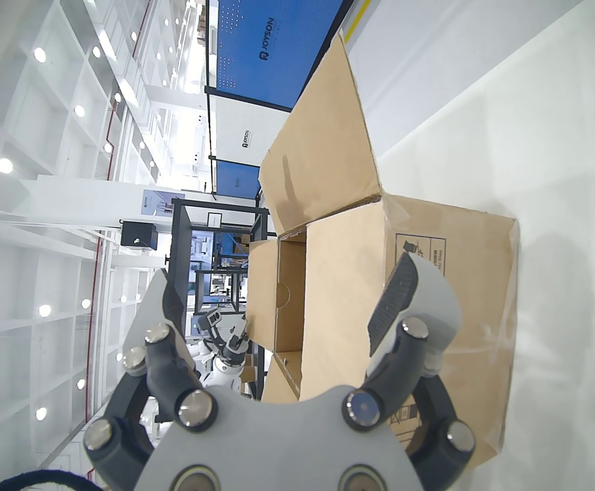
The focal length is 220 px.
### What's the depth to the point at (355, 162)? Tell me briefly.
About 16cm.

### depth check: the point at (190, 83) beyond the point at (96, 282)? Return a boolean.
True

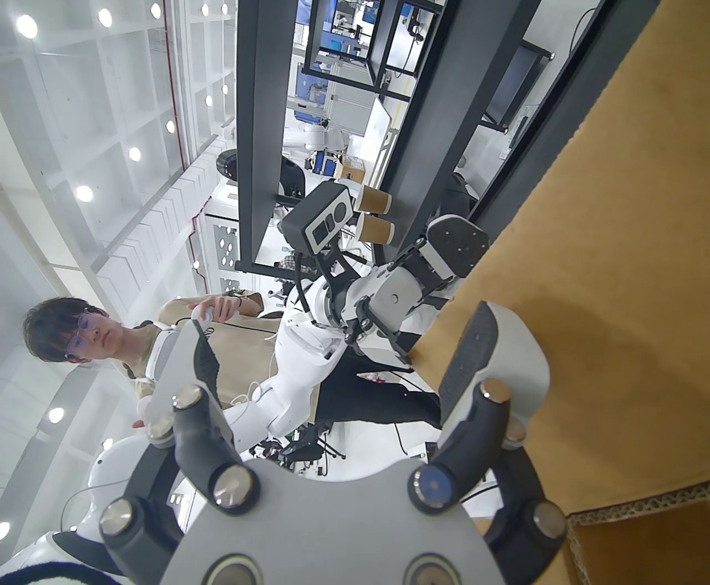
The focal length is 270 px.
### What's the depth to the point at (520, 93)? Tell me briefly.
About 115cm.

### depth check: the point at (73, 261) beyond the point at (169, 113)? Return a boolean.
False

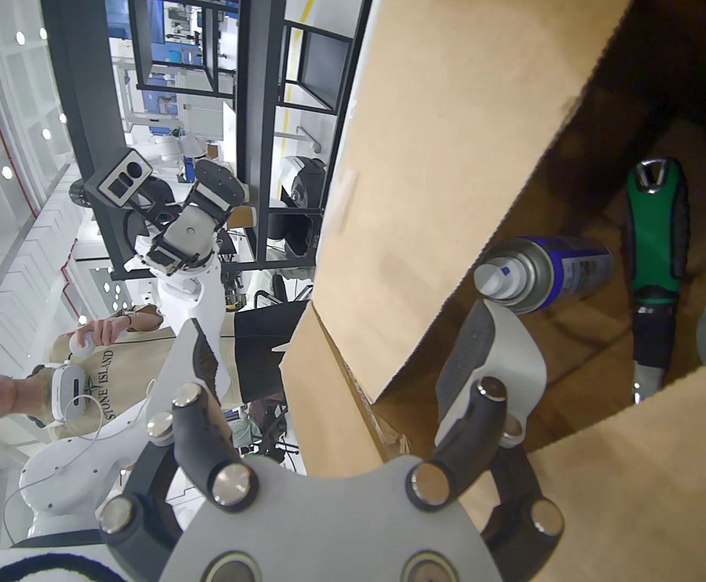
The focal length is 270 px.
### What's the depth to the point at (499, 73)? Tell me briefly.
About 7cm.

### depth check: the point at (360, 144) beyond the point at (242, 141)? Return a boolean.
False

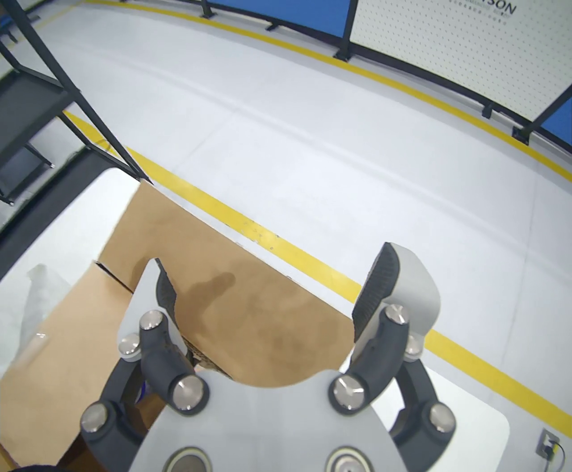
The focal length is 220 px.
### What's the depth to the point at (65, 310)? Tell me briefly.
About 23cm.

### depth check: the point at (379, 334) beyond the point at (137, 34)? Return a boolean.
False

